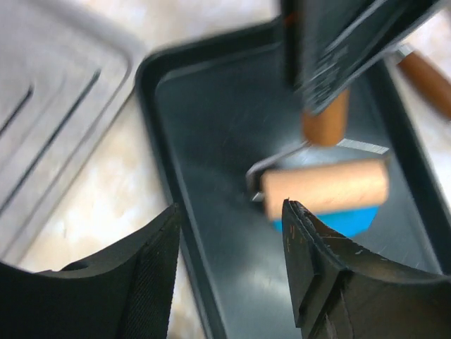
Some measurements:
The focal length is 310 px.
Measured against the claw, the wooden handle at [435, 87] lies right.
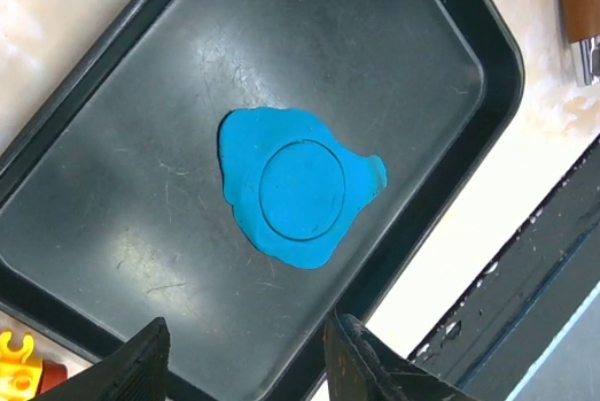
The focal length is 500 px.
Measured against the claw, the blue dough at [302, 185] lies right.
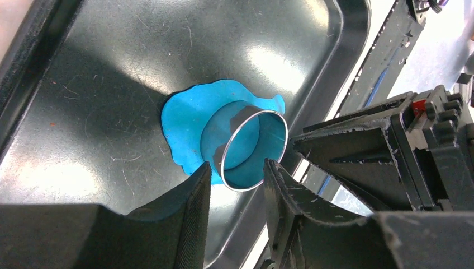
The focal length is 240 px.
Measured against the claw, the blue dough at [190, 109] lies left.
